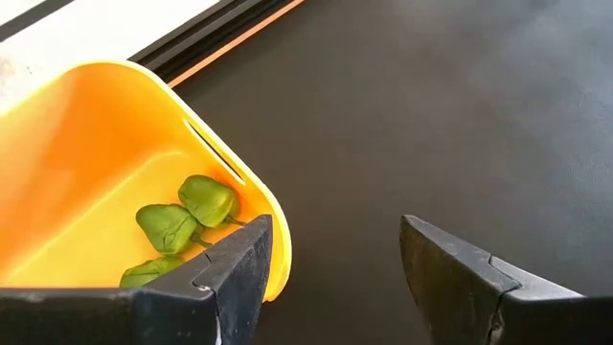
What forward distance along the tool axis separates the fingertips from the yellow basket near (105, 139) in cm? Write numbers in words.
Nine centimetres.
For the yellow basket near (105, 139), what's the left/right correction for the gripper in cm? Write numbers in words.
Left: thirteen centimetres.
